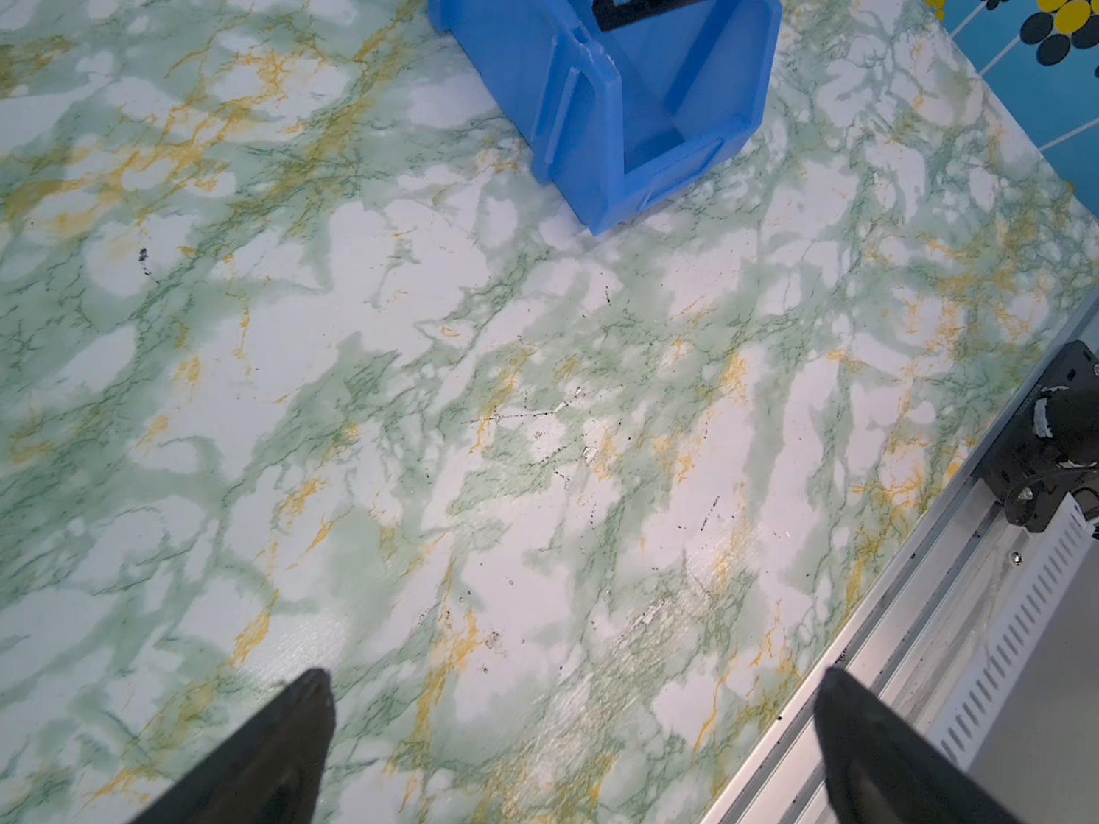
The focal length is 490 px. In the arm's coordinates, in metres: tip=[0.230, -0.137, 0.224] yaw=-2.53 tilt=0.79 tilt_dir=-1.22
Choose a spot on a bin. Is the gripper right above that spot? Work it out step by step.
Bin: at (583, 129)
Spot straight below the gripper: (468, 615)
Error right in the image: about 0.051 m
Error up in the image: about 0.265 m
Image right, in the arm's axes = (cos(yaw), sin(yaw)) = (cos(-2.53), sin(-2.53)) = (-0.819, -0.574)
Image up, in the arm's axes = (-sin(yaw), cos(yaw)) = (0.574, -0.819)
Move = error right * image right + error up * image up = 0.051 * (-0.819, -0.574) + 0.265 * (0.574, -0.819) = (0.110, -0.246) m
Goal = tip + move = (0.230, -0.137) + (0.110, -0.246) = (0.340, -0.383) m
Length of the move = sqrt(0.110^2 + (-0.246)^2) = 0.269 m
Lined up (within 0.02 m)? 0.269 >= 0.02, so no
